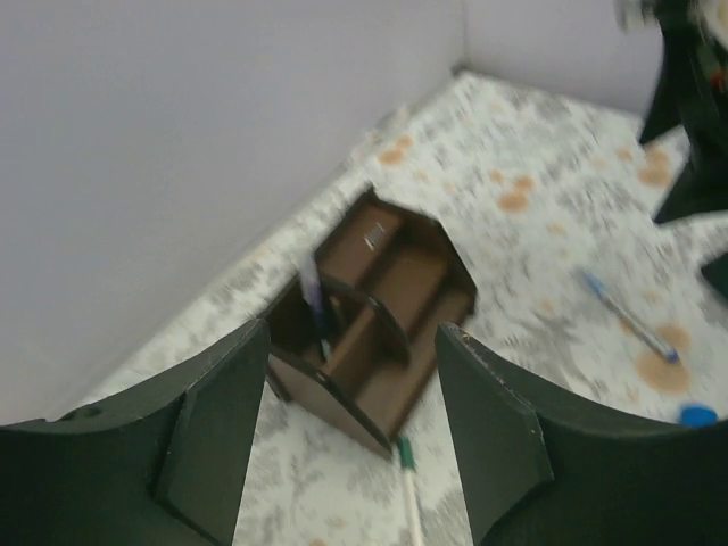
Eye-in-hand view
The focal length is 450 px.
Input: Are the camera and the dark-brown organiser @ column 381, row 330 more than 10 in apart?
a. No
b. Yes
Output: b
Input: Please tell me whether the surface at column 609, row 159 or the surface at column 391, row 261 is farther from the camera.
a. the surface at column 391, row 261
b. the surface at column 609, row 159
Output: b
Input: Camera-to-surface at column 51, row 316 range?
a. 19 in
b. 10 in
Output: a
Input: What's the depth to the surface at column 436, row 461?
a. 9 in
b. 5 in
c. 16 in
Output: c
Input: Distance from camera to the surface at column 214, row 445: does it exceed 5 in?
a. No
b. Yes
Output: a
